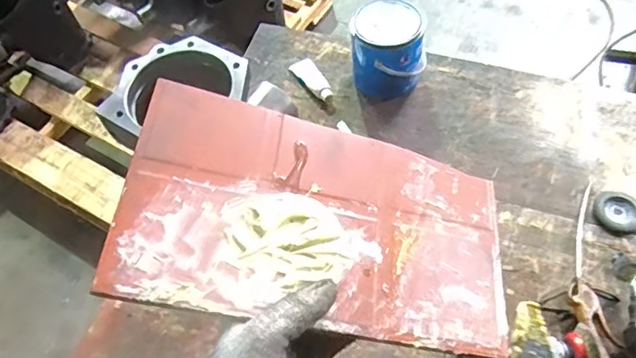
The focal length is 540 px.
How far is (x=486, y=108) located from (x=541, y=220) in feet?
0.928

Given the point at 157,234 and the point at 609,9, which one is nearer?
the point at 157,234

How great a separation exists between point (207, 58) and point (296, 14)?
129.7 centimetres

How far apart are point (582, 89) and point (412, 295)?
101.1 cm

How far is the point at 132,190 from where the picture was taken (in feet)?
1.288

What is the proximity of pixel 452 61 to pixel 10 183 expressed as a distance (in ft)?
4.652

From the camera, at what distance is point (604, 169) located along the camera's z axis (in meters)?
1.112

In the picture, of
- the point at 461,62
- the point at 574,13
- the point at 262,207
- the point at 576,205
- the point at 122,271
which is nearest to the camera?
the point at 122,271

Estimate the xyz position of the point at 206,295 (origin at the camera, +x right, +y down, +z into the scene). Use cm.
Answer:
(-7.6, 7.9, 37.0)

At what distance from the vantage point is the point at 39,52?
1.778 m

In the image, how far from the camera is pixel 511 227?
1.046 m

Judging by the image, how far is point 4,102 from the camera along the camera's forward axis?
1.844 m

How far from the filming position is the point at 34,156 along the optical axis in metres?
1.721

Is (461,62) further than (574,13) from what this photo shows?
No

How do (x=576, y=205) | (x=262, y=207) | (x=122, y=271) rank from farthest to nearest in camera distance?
(x=576, y=205) → (x=262, y=207) → (x=122, y=271)

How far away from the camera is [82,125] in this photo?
6.040 ft

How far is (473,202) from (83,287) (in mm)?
1406

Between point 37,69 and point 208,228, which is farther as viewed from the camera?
point 37,69

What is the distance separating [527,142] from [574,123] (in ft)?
0.407

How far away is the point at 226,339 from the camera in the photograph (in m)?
0.359

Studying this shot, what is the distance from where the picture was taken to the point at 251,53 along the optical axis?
1.341 metres

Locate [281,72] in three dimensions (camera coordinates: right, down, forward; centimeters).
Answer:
(-8.7, -25.0, 128.8)

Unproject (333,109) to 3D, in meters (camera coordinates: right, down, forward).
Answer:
(0.034, -0.155, 1.221)
